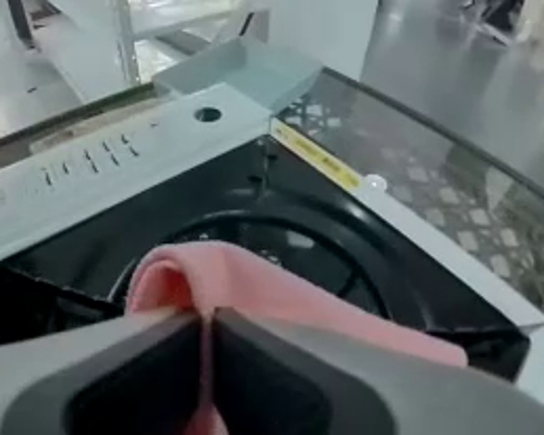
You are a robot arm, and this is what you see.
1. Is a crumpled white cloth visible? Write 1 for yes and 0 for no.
0
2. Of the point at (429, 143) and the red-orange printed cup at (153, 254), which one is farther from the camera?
The camera can't see the red-orange printed cup from here.
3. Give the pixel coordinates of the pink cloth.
(238, 288)
